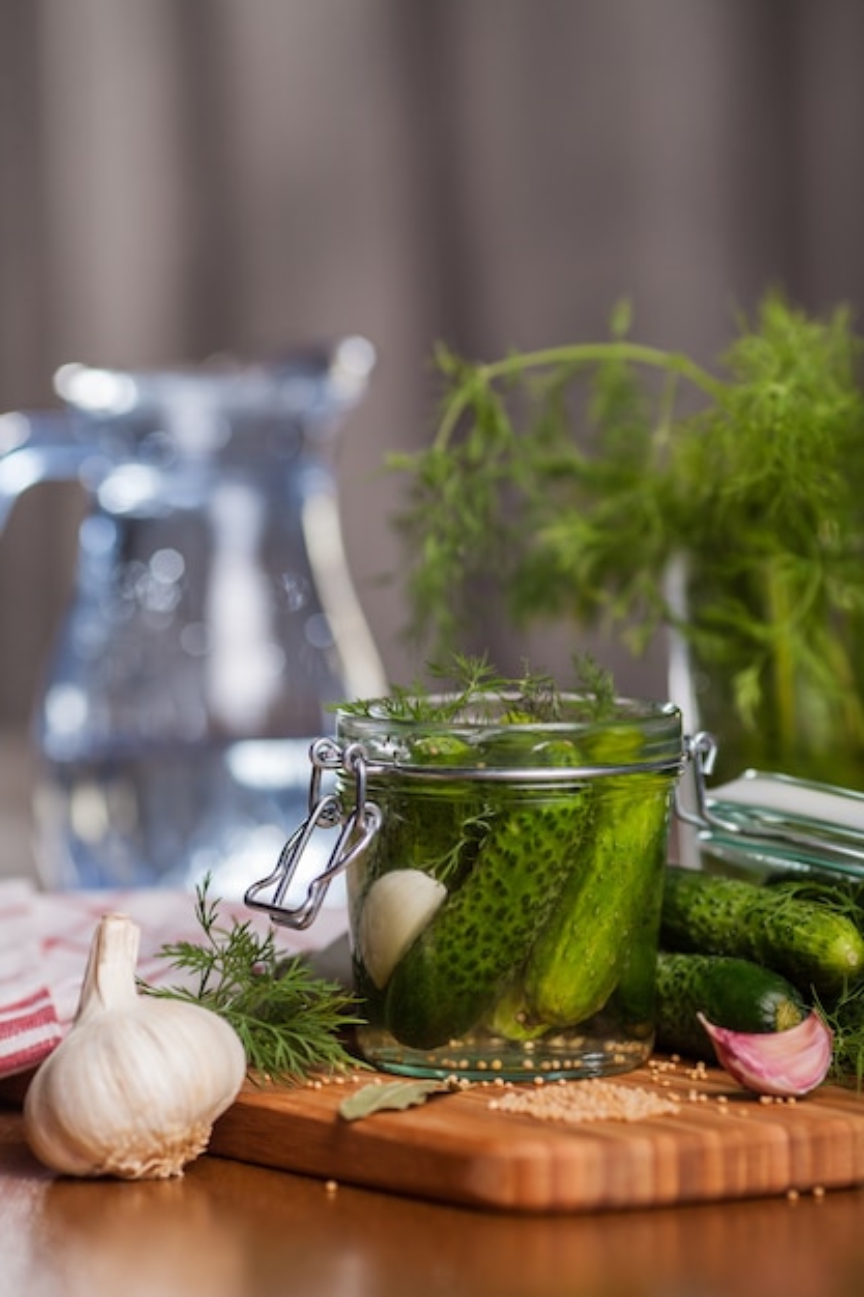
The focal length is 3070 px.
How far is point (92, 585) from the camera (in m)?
1.248
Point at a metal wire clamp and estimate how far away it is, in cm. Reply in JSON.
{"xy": [313, 821], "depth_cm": 83.6}
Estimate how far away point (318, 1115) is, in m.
0.788
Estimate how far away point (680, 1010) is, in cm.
85.4
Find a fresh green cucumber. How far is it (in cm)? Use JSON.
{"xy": [485, 920], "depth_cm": 80.4}
